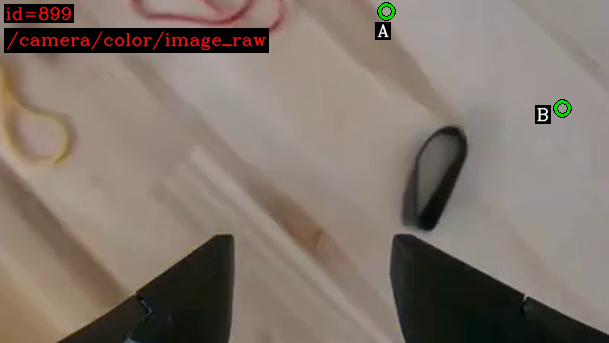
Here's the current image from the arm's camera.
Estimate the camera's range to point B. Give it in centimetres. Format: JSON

{"estimate_cm": 26.7}

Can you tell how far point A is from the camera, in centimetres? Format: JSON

{"estimate_cm": 26.8}

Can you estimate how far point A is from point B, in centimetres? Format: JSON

{"estimate_cm": 10.9}

